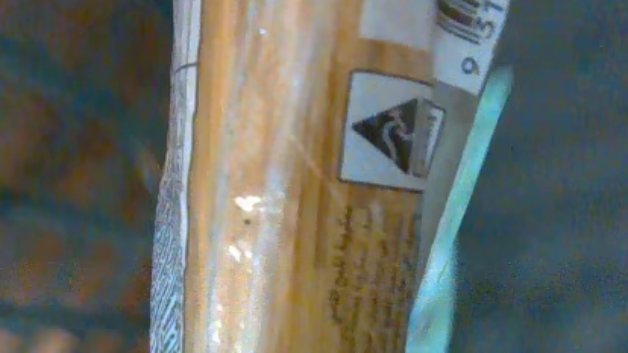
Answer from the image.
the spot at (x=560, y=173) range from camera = 0.177 m
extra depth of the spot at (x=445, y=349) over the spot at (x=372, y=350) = 0.116 m
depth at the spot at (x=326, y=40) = 0.059 m
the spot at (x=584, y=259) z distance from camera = 0.167 m
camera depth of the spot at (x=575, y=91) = 0.182 m
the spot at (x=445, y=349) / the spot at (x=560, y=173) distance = 0.074 m
